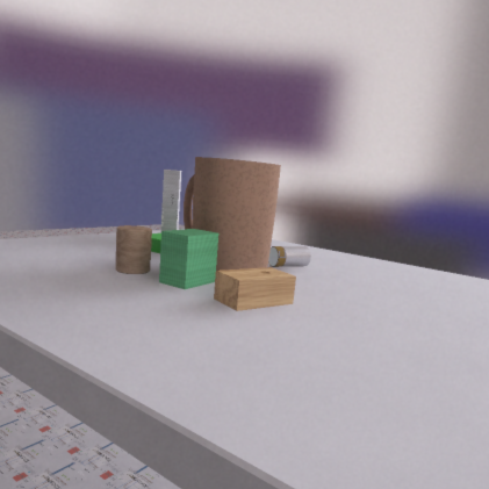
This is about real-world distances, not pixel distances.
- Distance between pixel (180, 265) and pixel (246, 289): 8.0 cm
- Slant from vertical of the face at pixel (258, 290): 0 degrees
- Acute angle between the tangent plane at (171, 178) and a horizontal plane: 90 degrees
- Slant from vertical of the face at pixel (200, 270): 0 degrees
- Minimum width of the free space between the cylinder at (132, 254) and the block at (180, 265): 3.3 cm
